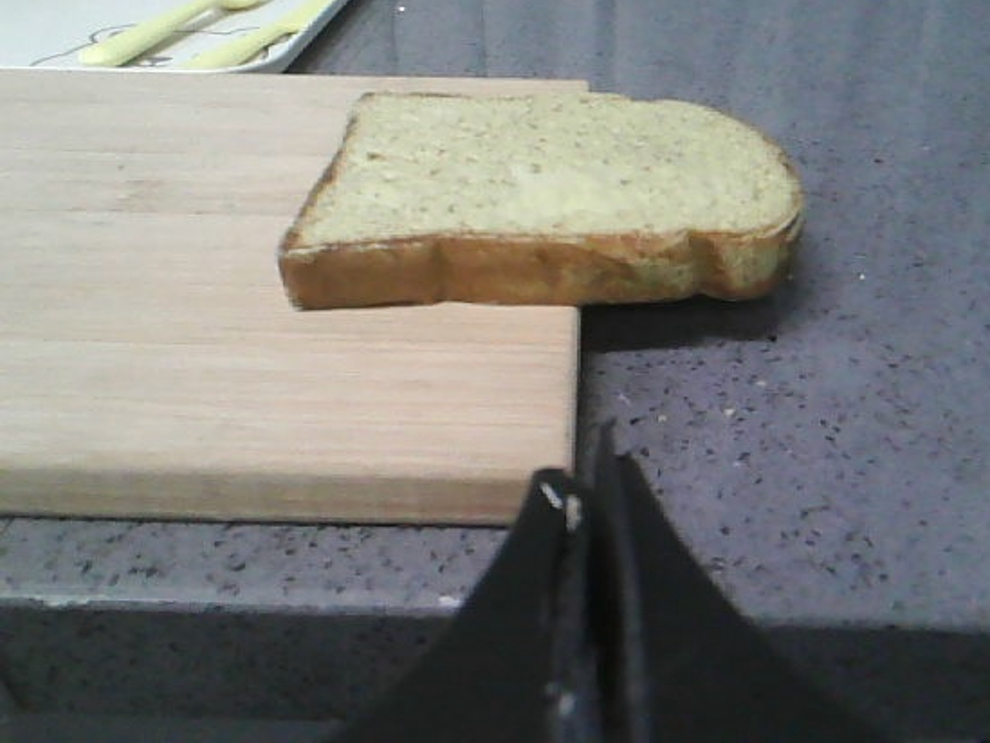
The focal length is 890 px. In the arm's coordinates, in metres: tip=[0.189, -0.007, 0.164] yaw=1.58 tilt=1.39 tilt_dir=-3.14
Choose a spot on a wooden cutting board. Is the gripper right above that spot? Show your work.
Wooden cutting board: at (219, 330)
Going straight down, the gripper lands: below the image
Offset right in the image ≈ -0.092 m
Offset up in the image ≈ 0.103 m
Image right, in the arm's axes = (cos(yaw), sin(yaw)) = (cos(1.58), sin(1.58)) = (-0.009, 1.000)
Image up, in the arm's axes = (-sin(yaw), cos(yaw)) = (-1.000, -0.009)
Move = offset right * image right + offset up * image up = -0.092 * (-0.009, 1.000) + 0.103 * (-1.000, -0.009) = (-0.102, -0.093) m
New position = tip + move = (0.189, -0.007) + (-0.102, -0.093) = (0.087, -0.100) m
Length of the move = sqrt((-0.102)^2 + (-0.093)^2) = 0.138 m
Lined up (within 0.02 m)? 0.138 >= 0.02, so no
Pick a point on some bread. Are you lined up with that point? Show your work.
Bread: at (550, 193)
Going straight down, the gripper lands: below the image
Offset right in the image ≈ -0.009 m
Offset up in the image ≈ 0.148 m
Image right, in the arm's axes = (cos(yaw), sin(yaw)) = (cos(1.58), sin(1.58)) = (-0.009, 1.000)
Image up, in the arm's axes = (-sin(yaw), cos(yaw)) = (-1.000, -0.009)
Move = offset right * image right + offset up * image up = -0.009 * (-0.009, 1.000) + 0.148 * (-1.000, -0.009) = (-0.148, -0.010) m
New position = tip + move = (0.189, -0.007) + (-0.148, -0.010) = (0.041, -0.017) m
Length of the move = sqrt((-0.148)^2 + (-0.010)^2) = 0.148 m
Lined up (within 0.02 m)? 0.148 >= 0.02, so no
